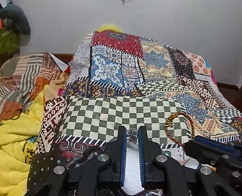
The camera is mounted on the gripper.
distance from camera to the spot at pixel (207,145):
115 millimeters
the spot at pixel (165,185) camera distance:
61 millimeters
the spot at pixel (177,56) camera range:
679 millimeters
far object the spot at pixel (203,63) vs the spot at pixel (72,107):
the spot at pixel (203,63)
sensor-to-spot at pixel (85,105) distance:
284 millimeters
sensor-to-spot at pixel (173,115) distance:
284 millimeters
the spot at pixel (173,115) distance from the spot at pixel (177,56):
502 millimeters
